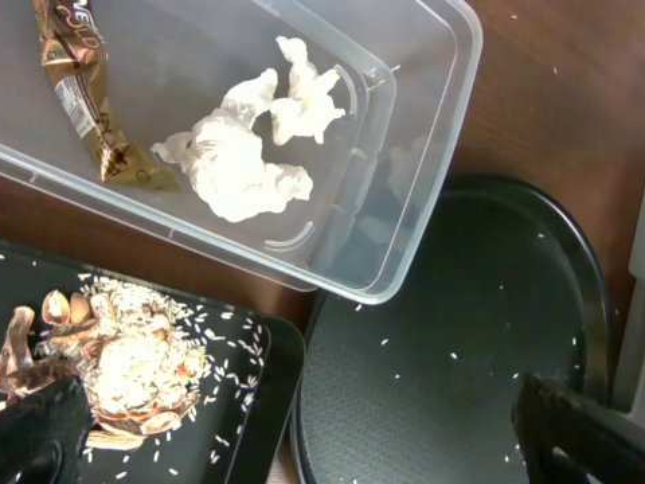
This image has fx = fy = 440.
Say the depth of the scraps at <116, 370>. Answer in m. 0.261 m or so.
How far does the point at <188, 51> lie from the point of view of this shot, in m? Somewhere near 0.285 m.
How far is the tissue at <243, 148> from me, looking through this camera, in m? About 0.256 m from the camera.
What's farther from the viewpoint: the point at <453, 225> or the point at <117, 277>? The point at <453, 225>.
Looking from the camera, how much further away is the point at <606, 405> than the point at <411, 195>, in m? Something like 0.221 m.
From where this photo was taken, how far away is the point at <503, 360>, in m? 0.421 m, roughly.
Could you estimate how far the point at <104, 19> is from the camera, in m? It's 0.263 m away.
